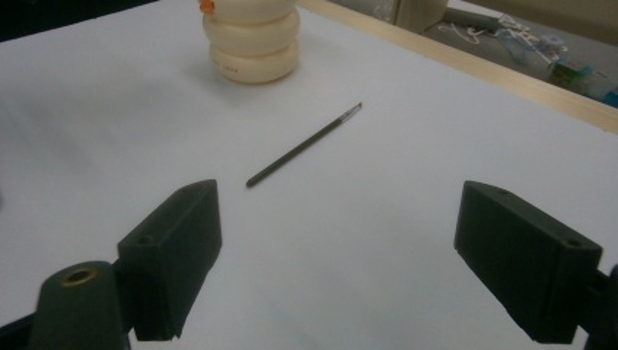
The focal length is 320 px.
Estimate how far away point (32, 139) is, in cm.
28.7
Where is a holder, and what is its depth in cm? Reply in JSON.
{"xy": [251, 40], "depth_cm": 31.5}
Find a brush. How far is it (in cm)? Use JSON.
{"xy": [303, 146], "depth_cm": 28.6}
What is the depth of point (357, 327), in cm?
18.9
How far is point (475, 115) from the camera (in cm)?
32.9
